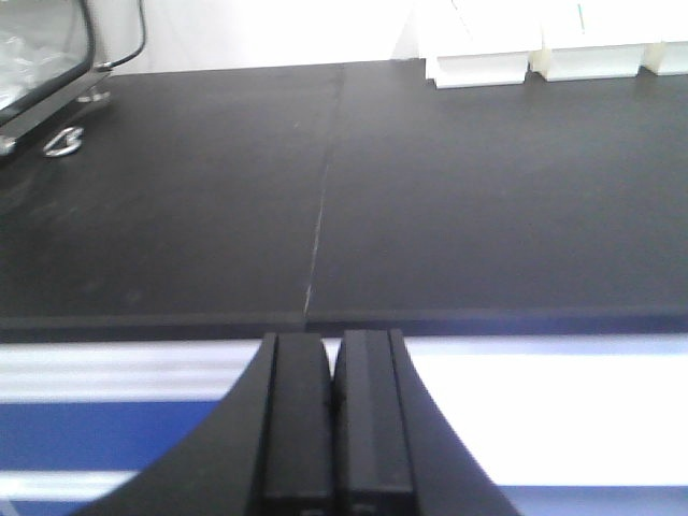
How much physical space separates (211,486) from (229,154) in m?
0.604

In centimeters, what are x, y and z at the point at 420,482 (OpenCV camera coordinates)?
(1.2, 3.3, 7.1)

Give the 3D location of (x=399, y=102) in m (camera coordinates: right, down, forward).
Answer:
(0.099, -0.190, 0.771)

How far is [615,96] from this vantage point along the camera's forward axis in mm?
725

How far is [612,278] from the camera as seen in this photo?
0.385 m

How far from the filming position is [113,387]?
44.5 centimetres

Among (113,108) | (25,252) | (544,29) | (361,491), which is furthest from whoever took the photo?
(113,108)

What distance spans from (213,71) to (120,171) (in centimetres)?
45.8

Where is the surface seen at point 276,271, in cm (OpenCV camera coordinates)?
(-4.4, 3.0, 42.5)

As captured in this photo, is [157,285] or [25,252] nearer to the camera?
[157,285]

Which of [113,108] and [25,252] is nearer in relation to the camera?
[25,252]

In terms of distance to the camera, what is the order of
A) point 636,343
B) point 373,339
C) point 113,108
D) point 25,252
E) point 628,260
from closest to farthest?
point 373,339
point 636,343
point 628,260
point 25,252
point 113,108

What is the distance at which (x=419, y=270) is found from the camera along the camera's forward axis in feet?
1.344

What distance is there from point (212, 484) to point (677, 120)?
0.722m

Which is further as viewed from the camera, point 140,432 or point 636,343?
point 140,432

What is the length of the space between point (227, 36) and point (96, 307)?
28.75 inches

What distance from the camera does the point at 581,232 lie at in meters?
0.437

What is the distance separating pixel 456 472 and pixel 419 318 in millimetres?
297

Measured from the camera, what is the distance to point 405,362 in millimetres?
103

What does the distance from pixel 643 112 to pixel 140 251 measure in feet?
2.003

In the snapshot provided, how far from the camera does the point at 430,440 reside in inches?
3.16

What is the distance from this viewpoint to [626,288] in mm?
375

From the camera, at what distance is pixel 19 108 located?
0.656 meters
